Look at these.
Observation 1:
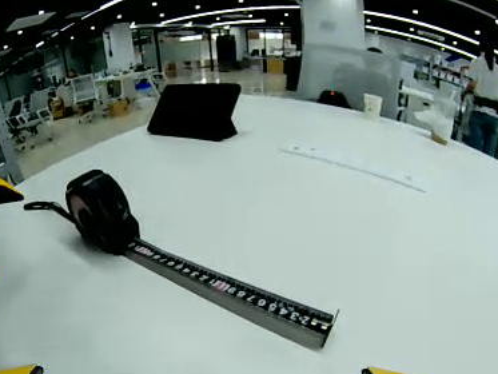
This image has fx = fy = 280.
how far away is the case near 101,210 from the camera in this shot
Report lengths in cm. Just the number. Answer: 26.5
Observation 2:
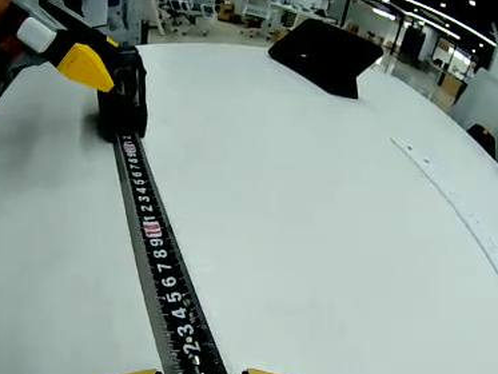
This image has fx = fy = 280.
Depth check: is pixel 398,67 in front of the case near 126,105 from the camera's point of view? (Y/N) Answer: N
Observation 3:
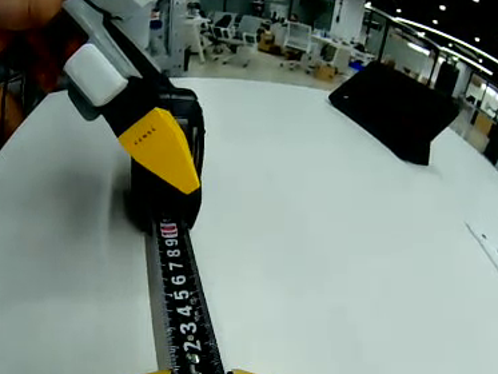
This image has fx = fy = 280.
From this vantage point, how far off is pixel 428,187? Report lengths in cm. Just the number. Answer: 35.6
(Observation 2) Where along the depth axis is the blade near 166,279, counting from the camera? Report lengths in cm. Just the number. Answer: 14.5
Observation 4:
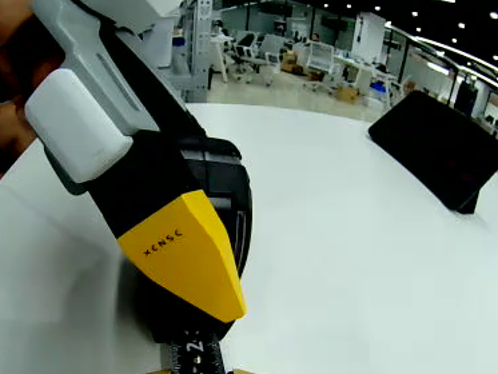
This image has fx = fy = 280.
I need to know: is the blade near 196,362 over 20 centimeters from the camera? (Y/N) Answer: N
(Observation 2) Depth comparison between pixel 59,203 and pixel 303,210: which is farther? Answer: pixel 303,210
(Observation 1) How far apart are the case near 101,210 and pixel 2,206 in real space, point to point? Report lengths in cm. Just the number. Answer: 34.6
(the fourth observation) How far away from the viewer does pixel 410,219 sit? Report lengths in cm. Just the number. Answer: 28.2
